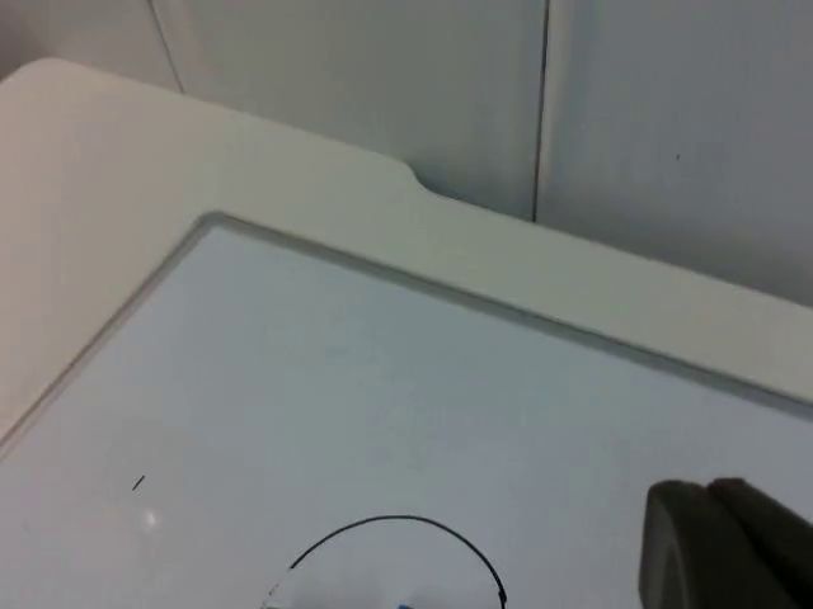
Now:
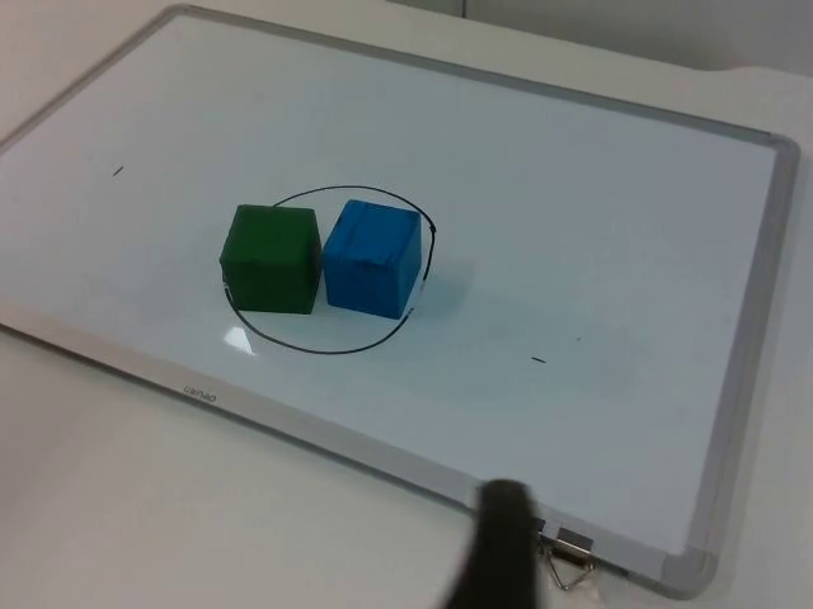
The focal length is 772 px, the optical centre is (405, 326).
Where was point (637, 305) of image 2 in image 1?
out of view
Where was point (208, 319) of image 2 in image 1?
out of view
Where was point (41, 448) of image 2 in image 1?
out of view
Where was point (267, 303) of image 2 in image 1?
out of view
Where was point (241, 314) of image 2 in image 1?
out of view
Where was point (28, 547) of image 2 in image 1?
out of view
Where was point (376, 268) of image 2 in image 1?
out of view
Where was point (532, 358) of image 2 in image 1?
out of view
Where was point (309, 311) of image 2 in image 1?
out of view
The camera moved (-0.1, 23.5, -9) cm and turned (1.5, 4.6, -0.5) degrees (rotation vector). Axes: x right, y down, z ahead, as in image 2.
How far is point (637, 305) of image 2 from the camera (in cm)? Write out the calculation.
Same point in image 1: out of view, so can't triangulate
Depth by eye ≈ 50.0 cm
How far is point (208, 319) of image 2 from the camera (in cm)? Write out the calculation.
Same point in image 1: out of view, so can't triangulate
Depth by eye ≈ 50.5 cm
